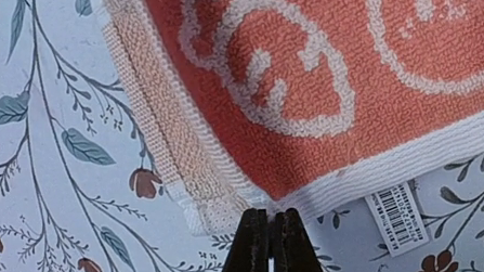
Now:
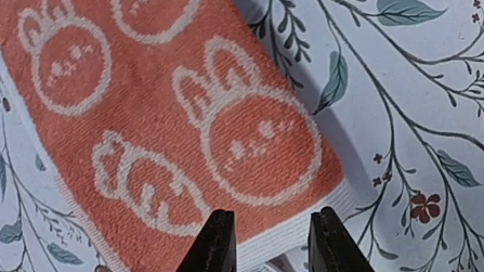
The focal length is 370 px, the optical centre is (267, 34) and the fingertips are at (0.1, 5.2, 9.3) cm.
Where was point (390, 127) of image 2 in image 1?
out of view
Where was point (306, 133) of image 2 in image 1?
out of view
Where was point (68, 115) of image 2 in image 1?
out of view
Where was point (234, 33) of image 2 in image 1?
out of view
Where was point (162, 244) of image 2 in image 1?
[262, 146]
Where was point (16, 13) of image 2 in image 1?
out of view
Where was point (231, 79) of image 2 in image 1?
out of view
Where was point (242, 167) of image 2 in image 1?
[425, 33]
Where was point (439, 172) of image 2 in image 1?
out of view
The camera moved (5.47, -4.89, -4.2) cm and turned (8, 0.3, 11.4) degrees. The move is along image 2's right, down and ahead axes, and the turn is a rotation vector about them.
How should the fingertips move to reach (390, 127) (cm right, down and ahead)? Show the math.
Match in image 1: out of view, so can't triangulate
Depth ≈ 15.1 cm
Right of the camera ≈ 5.4 cm
Down from the camera ≈ 4.1 cm
From the fingertips = (right, down, depth) − fingertips = (5.4, 4.1, 15.1) − (0.1, 5.2, 9.3) = (5.3, -1.1, 5.8) cm
Would closing now pinch that exact spot? no
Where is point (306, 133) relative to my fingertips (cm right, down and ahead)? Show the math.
Match in image 1: out of view, so can't triangulate
Depth ≈ 13.8 cm
Right of the camera = (x − centre x) × depth ÷ focal length = (306 − 267) × 13.8 ÷ 370 = 1.5 cm
Down from the camera = (y − centre y) × depth ÷ focal length = (133 − 34) × 13.8 ÷ 370 = 3.7 cm
From the fingertips = (right, down, depth) − fingertips = (1.5, 3.7, 13.8) − (0.1, 5.2, 9.3) = (1.4, -1.5, 4.5) cm
Would closing now pinch that exact spot? no
